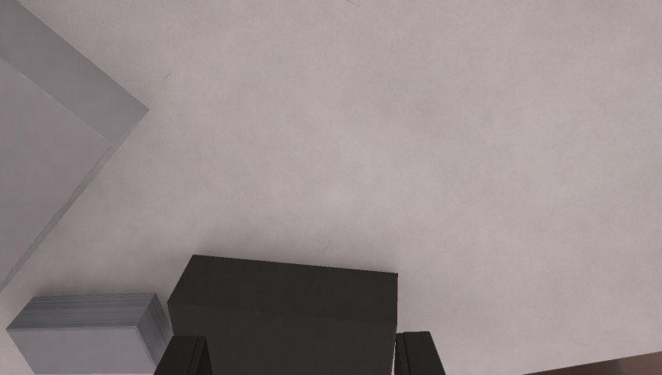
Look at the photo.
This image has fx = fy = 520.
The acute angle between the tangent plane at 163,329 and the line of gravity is 0°.
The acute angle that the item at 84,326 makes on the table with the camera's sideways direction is 9°.
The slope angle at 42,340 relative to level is 0°.
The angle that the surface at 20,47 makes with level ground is 90°.
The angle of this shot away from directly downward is 32°.
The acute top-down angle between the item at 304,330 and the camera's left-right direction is 1°.
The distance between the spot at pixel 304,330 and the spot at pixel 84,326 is 3.6in.
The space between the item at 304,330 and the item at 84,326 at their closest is 0.6in.
